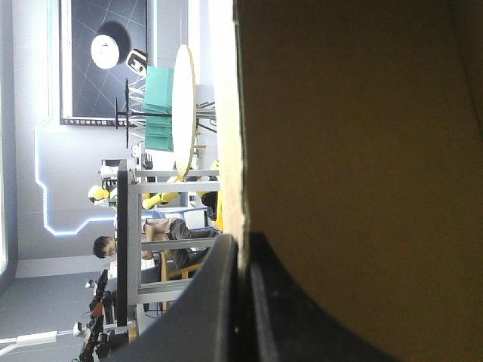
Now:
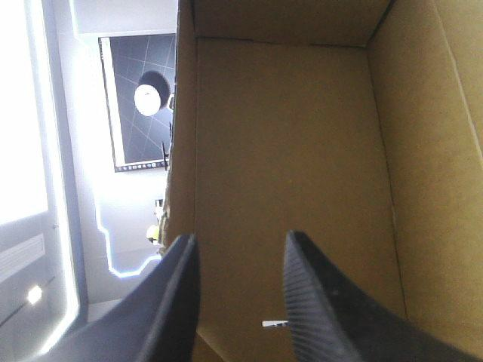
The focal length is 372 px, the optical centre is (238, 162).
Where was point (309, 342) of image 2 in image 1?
on the gripper
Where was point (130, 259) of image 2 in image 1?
[68, 217]
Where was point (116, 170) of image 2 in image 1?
[62, 123]
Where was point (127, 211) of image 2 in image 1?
[69, 167]
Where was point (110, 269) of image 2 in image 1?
[45, 226]
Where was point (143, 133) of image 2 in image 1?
[96, 88]
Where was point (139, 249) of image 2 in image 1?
[78, 208]
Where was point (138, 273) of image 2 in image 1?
[75, 233]
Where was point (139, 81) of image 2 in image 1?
[98, 31]
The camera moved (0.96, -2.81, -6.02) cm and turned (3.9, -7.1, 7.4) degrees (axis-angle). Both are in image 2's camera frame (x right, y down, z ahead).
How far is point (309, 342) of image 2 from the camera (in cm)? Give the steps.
In image 1: it moves with the camera, so can't triangulate
Depth by eye ≈ 8.7 cm
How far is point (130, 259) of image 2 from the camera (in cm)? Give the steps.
In image 1: (68, 217)
Lens distortion: small
With the camera's turn undone = (68, 217) rotated by (-3.9, 7.1, -7.4) degrees = (129, 258)
Parallax in x = 129 - 130 = -1 px, too small to triangulate
Depth by eye ≈ 545.9 cm
